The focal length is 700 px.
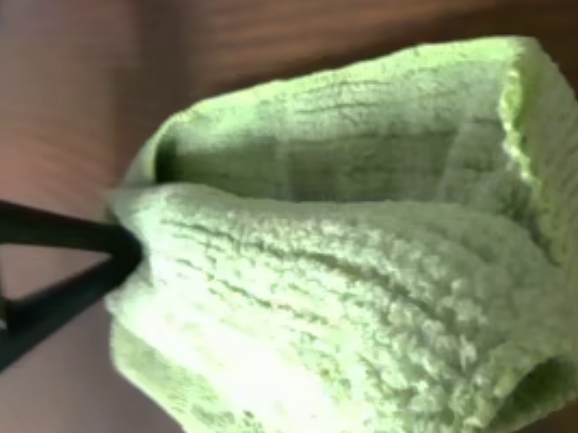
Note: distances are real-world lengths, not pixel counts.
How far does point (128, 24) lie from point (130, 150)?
5.5cm

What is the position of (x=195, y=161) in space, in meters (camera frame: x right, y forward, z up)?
(-0.032, 0.267, 0.020)

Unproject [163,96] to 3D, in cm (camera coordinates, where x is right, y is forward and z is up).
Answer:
(-4.9, 30.1, 4.9)

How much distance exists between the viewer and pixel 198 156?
264 millimetres

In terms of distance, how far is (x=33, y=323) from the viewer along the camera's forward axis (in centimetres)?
30.4

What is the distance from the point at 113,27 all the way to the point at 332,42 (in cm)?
16.8

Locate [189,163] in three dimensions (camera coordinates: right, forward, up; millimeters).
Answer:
(-35, 272, 19)

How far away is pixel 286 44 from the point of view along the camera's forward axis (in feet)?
0.722

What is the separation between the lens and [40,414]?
54.3cm

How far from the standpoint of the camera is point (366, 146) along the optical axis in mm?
178

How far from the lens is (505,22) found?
0.148 meters

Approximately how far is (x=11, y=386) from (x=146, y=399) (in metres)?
0.297

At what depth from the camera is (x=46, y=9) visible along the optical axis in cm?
41.8

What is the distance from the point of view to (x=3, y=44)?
1.666ft

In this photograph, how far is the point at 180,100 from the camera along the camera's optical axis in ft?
0.946

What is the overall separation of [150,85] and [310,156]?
0.132m

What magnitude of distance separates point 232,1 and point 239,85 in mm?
28

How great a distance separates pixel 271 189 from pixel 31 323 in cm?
13.7
